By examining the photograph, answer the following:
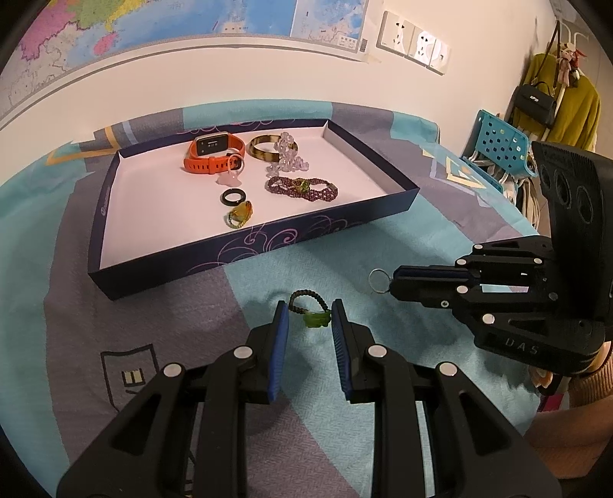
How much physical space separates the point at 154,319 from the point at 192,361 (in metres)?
0.038

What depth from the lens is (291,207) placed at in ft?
0.692

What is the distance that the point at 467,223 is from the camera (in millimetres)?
260

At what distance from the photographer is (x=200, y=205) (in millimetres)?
192

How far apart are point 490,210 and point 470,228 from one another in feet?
0.382

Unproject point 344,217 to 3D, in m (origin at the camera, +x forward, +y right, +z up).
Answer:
(0.190, 0.029, 0.024)

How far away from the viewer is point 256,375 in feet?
0.229

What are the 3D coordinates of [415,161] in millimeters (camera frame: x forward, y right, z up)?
(356, 185, 148)

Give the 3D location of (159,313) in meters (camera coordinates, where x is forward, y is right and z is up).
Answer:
(0.125, -0.096, -0.043)

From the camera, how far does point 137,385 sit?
0.297 feet

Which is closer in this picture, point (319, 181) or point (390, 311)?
point (390, 311)

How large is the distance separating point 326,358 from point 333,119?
15.52 inches

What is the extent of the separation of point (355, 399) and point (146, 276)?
0.137 m

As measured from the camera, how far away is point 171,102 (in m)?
0.249

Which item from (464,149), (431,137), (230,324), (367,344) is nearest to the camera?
(367,344)

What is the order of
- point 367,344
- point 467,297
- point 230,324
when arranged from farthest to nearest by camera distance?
point 230,324
point 467,297
point 367,344

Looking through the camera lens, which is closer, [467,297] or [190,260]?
[467,297]

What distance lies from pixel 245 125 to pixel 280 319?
0.258 meters

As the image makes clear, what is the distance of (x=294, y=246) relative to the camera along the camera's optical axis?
0.602 ft

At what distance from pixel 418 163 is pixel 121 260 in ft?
1.394

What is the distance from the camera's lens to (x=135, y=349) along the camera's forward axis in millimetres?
105

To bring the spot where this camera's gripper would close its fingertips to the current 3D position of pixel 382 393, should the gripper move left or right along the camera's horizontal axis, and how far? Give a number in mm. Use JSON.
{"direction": "right", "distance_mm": 23}

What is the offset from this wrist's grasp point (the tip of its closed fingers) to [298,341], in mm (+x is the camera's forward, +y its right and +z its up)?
(3, -6, -22)

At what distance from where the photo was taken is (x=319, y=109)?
0.359 meters

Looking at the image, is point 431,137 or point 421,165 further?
point 431,137

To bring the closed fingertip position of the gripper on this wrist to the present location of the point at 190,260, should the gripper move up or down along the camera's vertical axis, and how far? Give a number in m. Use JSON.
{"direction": "up", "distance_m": 0.027}

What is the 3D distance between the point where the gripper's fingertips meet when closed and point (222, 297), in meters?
0.057
